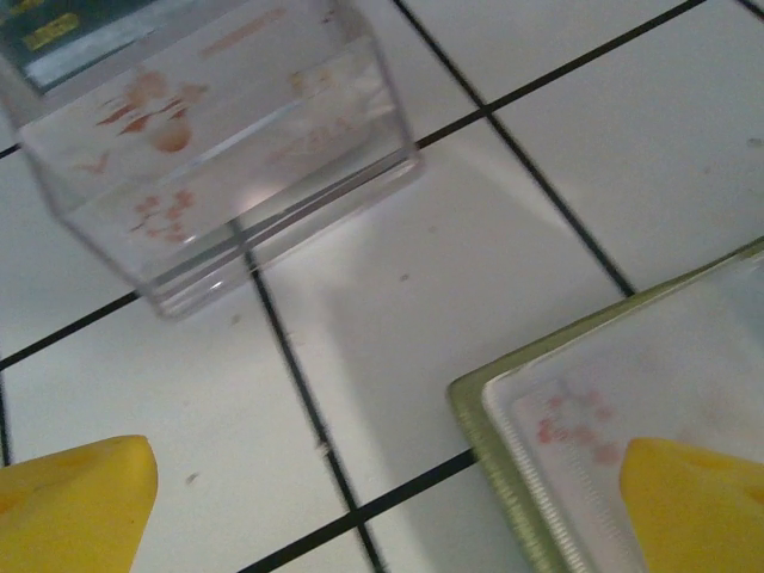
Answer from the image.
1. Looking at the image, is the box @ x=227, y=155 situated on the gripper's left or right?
Left
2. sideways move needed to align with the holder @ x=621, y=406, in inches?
2.4 inches to the right
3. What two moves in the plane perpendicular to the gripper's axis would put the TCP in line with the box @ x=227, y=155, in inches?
2.0 inches to the left / 1.7 inches up
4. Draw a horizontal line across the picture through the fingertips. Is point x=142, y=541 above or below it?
Below
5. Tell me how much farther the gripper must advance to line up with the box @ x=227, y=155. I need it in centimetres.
8.4 centimetres
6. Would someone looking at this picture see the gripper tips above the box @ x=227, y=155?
No
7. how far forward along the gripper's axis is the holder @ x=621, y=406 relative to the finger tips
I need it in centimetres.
2.5 centimetres
